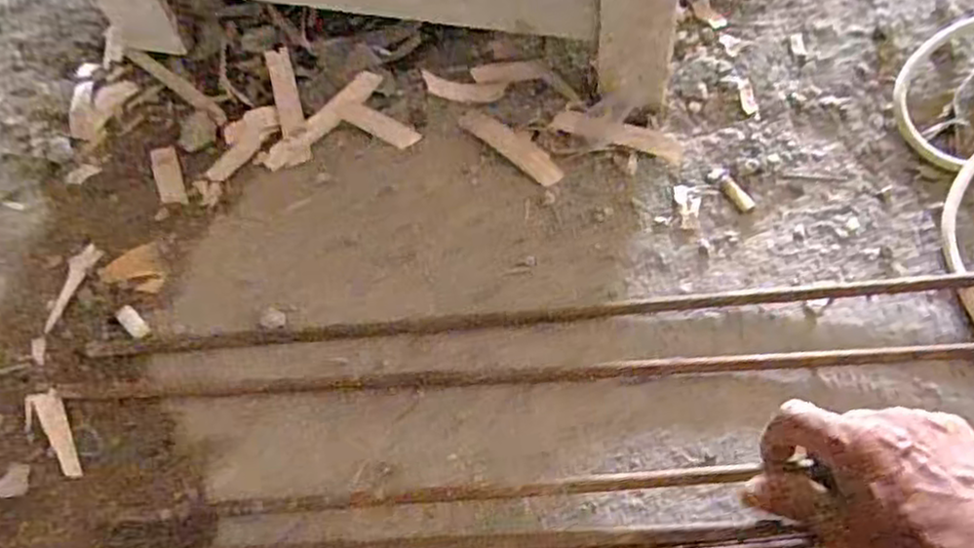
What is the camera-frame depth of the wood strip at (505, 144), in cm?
56.4
